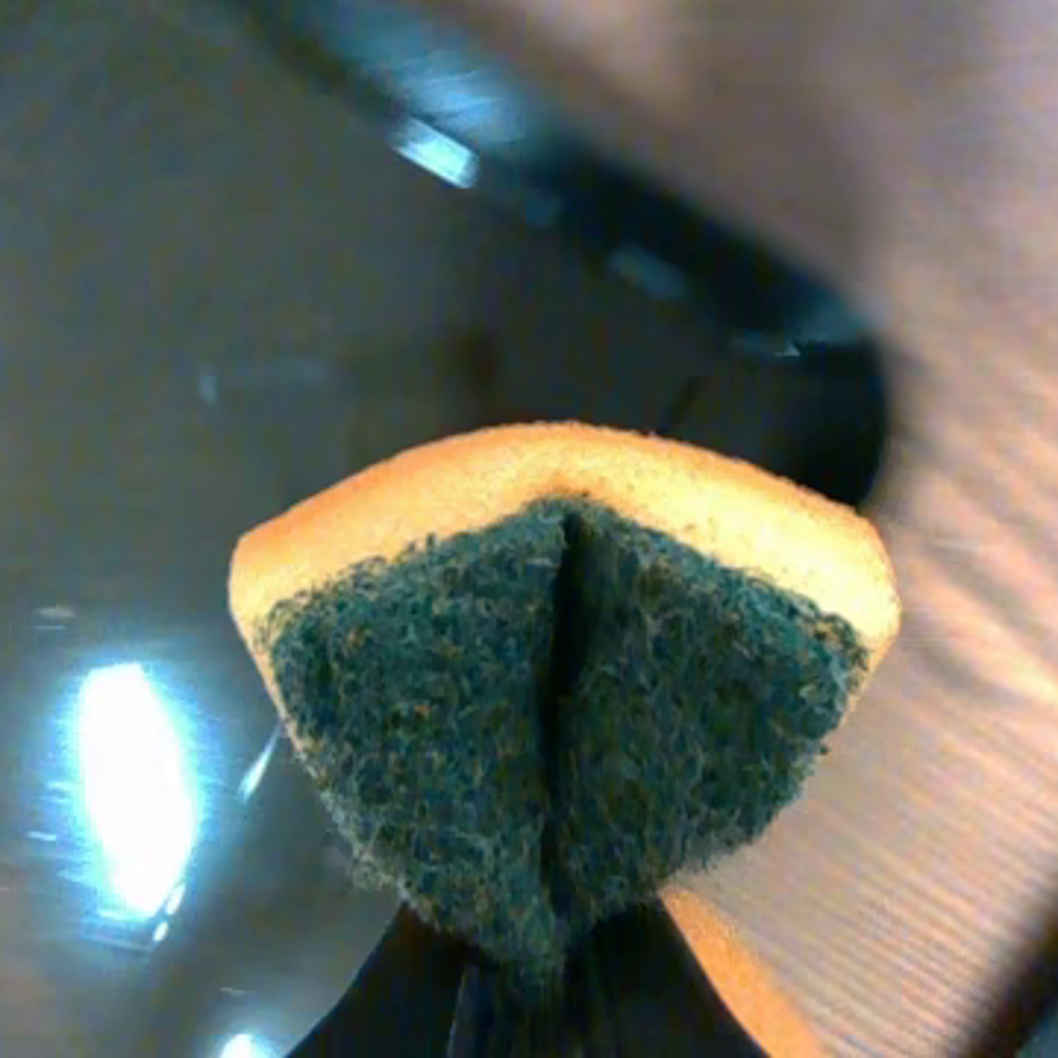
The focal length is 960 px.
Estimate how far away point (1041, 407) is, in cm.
20.7
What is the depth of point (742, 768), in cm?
6.8
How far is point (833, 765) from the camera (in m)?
0.214
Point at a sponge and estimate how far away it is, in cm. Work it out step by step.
Position in the image: (568, 618)
Endpoints: (431, 446), (729, 847)
Apparent size = √((729 − 431)² + (847 − 446)²) = 500 px
Physical size ≈ 3.7 cm
Depth = focal length × physical size / apparent size = 960 × 3.7 / 500 = 7.1 cm
